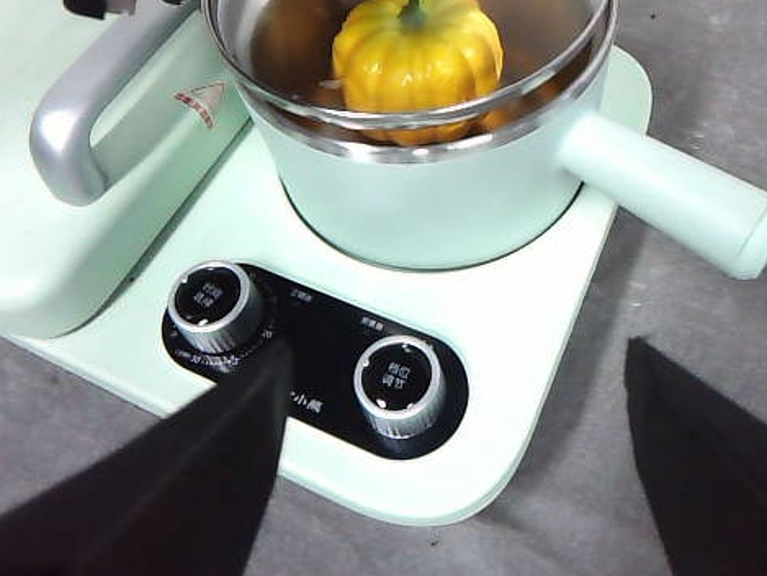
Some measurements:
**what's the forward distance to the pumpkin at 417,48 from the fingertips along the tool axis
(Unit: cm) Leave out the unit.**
22.4

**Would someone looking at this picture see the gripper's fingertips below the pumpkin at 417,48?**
yes

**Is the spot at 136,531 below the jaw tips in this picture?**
yes

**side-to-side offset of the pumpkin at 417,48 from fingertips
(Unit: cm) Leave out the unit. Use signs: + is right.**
-1.7

